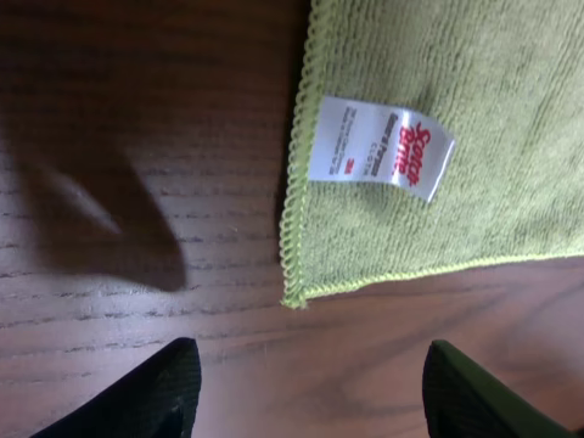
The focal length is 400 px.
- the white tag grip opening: 2.0 cm
